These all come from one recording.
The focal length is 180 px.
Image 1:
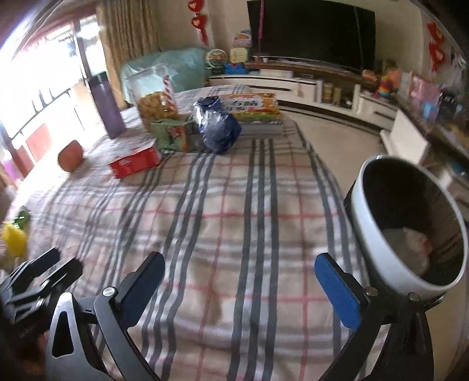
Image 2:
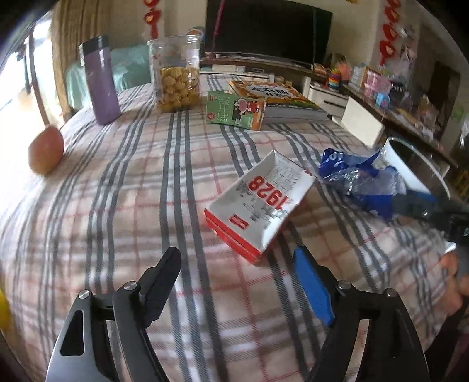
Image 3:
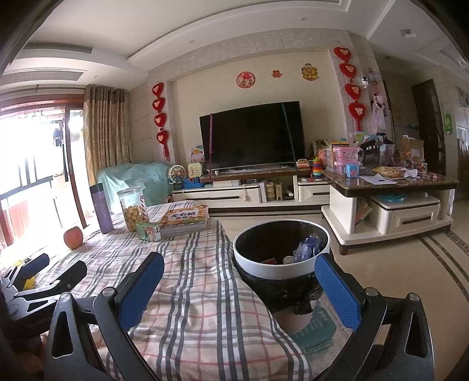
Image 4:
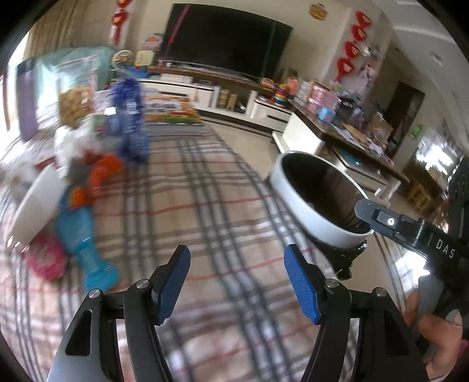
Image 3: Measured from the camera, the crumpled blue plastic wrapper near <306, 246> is thirty-one centimetres away.
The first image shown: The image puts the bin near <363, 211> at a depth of fourteen centimetres.
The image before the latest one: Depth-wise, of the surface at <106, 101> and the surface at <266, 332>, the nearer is the surface at <266, 332>.
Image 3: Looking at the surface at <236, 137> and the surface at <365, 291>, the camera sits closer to the surface at <365, 291>.
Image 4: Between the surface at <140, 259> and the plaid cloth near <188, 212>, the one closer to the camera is the surface at <140, 259>.
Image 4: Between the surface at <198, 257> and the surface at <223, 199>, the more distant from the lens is the surface at <223, 199>.
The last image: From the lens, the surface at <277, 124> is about one hundred fifty-nine centimetres away.
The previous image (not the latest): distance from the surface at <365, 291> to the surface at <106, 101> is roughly three hundred seventeen centimetres
